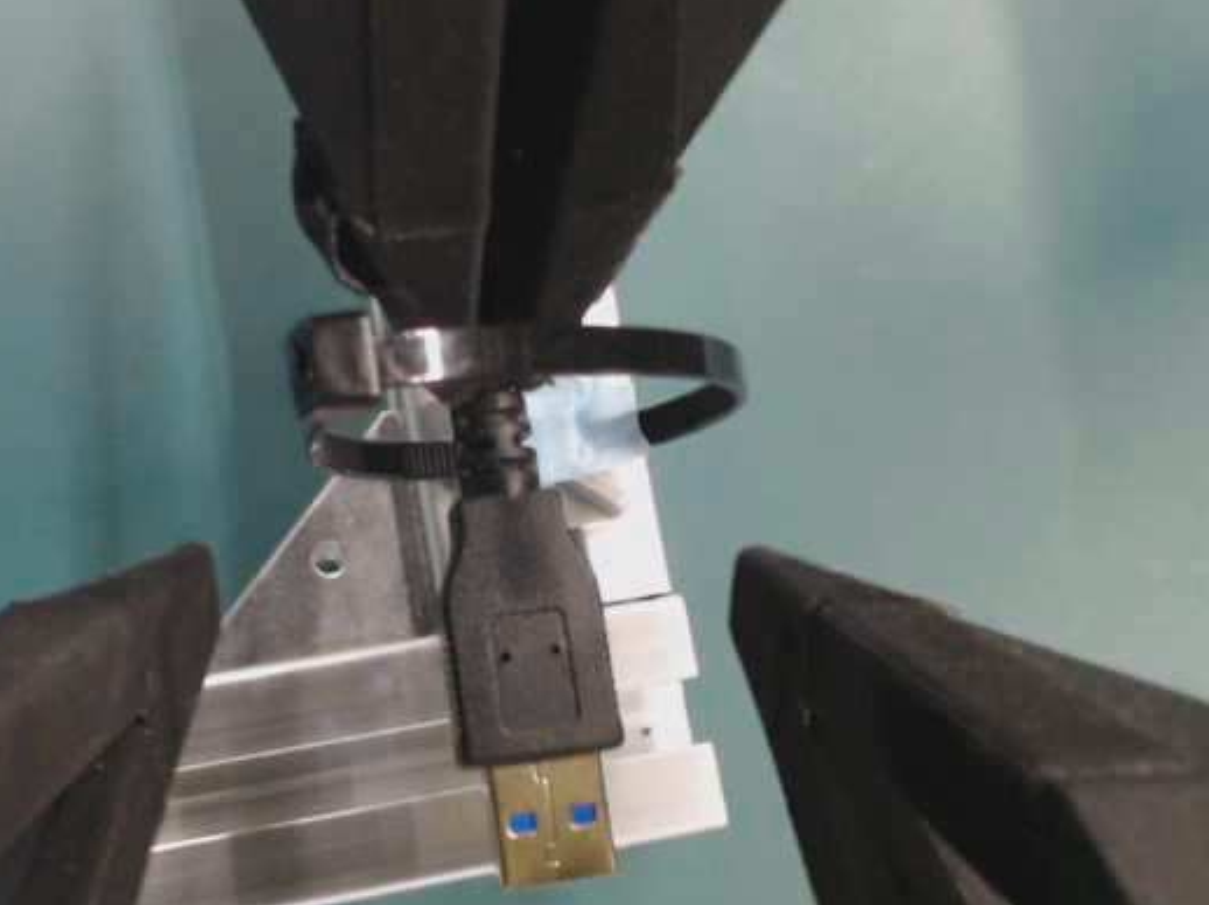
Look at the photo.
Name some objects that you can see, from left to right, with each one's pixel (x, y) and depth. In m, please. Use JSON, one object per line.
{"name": "black cable tie", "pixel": [339, 362], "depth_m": 0.119}
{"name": "black USB connector", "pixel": [537, 707], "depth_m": 0.149}

